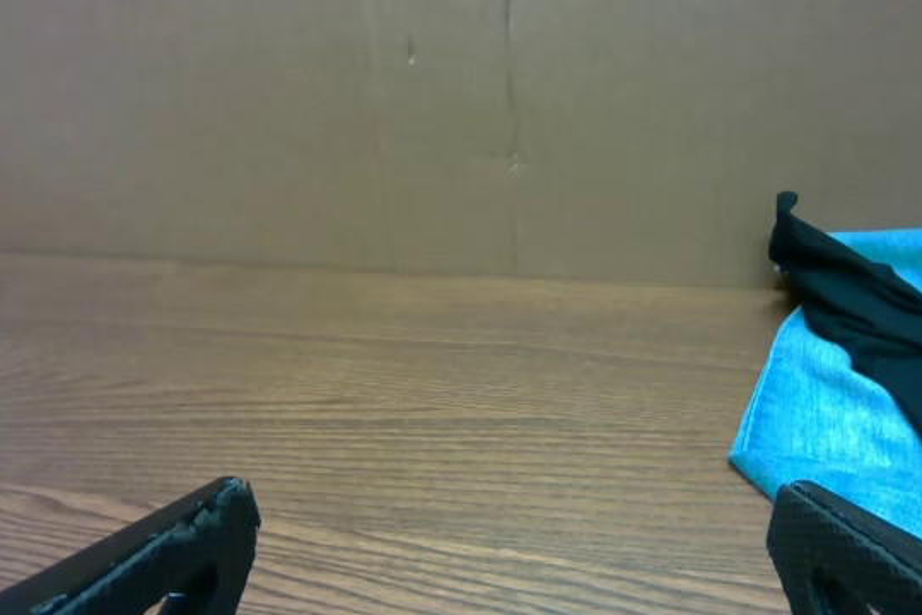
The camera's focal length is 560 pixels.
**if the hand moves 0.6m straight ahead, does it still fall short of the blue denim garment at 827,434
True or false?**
false

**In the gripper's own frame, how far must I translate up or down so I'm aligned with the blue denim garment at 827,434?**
Move 0.165m down.

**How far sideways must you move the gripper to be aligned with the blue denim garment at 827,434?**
0.213m right, more or less.

